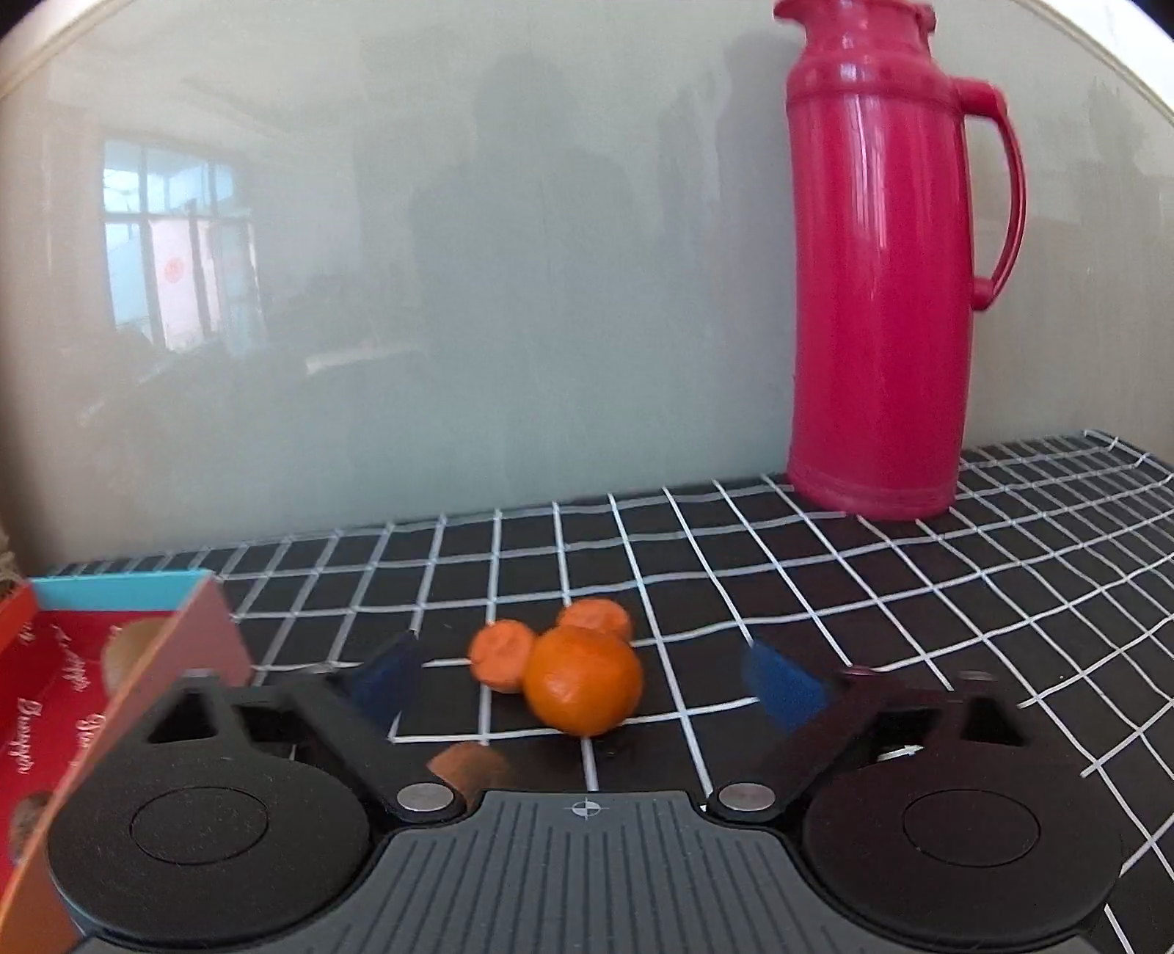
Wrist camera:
Would sliding the orange at pixel (585,680) a little rightward in the image bring it nearer to the smaller kiwi at pixel (132,641)? no
Which direction would be a mistaken instruction for sliding from the orange at pixel (585,680) over to the smaller kiwi at pixel (132,641) in this image, right or left? right
